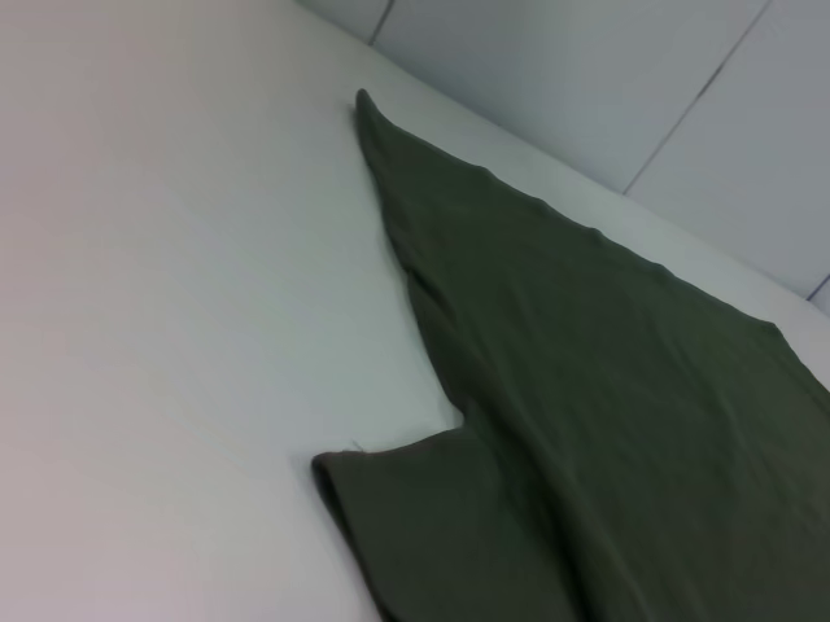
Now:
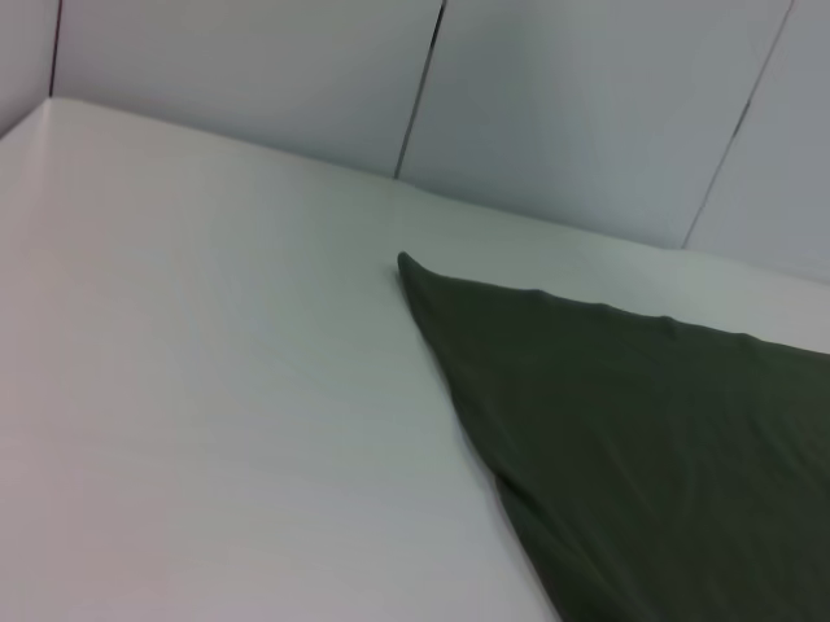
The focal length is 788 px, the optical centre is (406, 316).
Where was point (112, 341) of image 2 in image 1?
[54, 49]
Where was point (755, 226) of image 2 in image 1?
[695, 189]
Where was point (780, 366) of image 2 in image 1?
[686, 298]
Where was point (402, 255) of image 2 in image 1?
[362, 92]
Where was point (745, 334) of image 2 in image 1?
[661, 266]
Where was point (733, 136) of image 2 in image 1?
[697, 94]
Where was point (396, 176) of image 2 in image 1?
[371, 43]
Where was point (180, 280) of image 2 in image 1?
[134, 33]
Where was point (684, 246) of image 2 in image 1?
[625, 192]
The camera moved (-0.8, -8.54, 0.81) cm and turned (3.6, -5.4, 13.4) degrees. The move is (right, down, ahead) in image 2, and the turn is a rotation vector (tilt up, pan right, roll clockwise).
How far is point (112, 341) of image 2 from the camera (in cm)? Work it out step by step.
Same point in image 1: (54, 49)
Lens distortion: small
Without the rotation = (54, 49) rotated by (-3.6, 5.4, -13.4) degrees = (101, 187)
Parallax in y = 187 - 341 = -154 px
Pixels from centre = 187 - 316 = -129 px
Depth = (focal length * move down - pixels from centre * move ahead) / parallax = (788 * (-8.54) - (-129) * 0.81) / (-154) = (-6729.52 - (-104.49)) / (-154) = -6625.03 / (-154) = 43.0 cm
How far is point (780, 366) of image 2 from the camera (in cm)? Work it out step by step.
Same point in image 1: (686, 298)
Lens distortion: small
Without the rotation = (686, 298) rotated by (-3.6, 5.4, -13.4) degrees = (765, 272)
Parallax in y = 272 - 366 = -94 px
Pixels from centre = 272 - 316 = -44 px
Depth = (focal length * move down - pixels from centre * move ahead) / parallax = (788 * (-8.54) - (-44) * 0.81) / (-94) = (-6729.52 - (-35.64)) / (-94) = -6693.88 / (-94) = 71.2 cm
